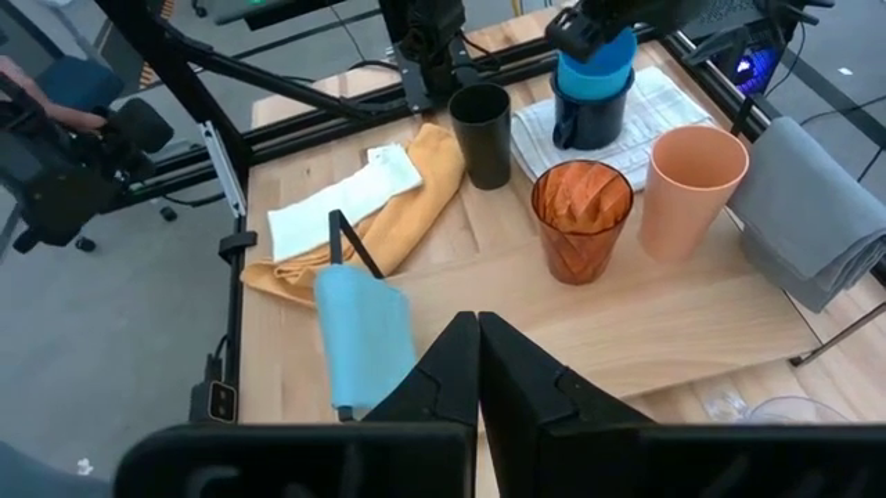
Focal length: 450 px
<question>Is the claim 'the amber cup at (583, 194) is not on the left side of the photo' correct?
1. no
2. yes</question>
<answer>2</answer>
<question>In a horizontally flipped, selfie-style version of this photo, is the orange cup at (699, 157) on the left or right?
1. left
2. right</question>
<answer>1</answer>
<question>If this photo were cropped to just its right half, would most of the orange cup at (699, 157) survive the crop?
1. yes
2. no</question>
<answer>1</answer>
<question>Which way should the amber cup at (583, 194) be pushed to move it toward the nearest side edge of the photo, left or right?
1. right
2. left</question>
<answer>1</answer>
